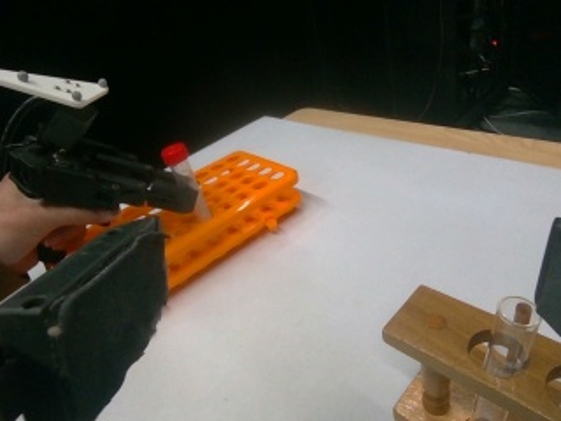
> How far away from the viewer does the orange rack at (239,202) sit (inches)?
15.0
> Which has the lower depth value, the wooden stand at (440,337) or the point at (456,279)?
wooden stand at (440,337)
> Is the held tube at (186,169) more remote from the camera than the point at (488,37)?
no
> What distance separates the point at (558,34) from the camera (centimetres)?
137.0
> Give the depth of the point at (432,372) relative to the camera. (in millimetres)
181
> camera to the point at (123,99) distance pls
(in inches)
42.3
